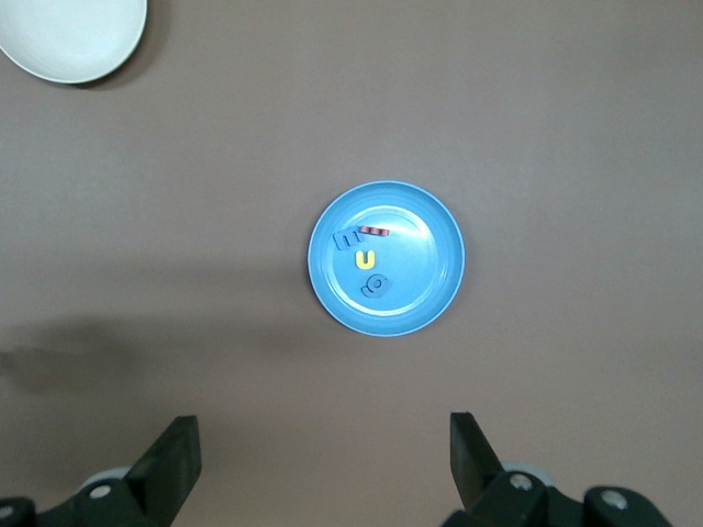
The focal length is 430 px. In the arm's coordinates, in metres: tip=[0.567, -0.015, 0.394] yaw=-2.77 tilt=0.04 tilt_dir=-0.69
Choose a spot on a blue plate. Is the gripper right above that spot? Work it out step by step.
Blue plate: pixel (423, 286)
Spot straight below the gripper: (348, 285)
Error right in the image ≈ 0.098 m
Error up in the image ≈ -0.002 m
Image right, in the arm's axes = (cos(yaw), sin(yaw)) = (cos(-2.77), sin(-2.77)) = (-0.932, -0.363)
Image up, in the arm's axes = (-sin(yaw), cos(yaw)) = (0.363, -0.932)
Move = error right * image right + error up * image up = 0.098 * (-0.932, -0.363) + (-0.002) * (0.363, -0.932) = (-0.092, -0.034) m
Goal = tip + move = (0.567, -0.015) + (-0.092, -0.034) = (0.475, -0.049) m
Distance to move = sqrt((-0.092)^2 + (-0.034)^2) = 0.098 m
Lined up (within 0.02 m)? 0.098 >= 0.02, so no
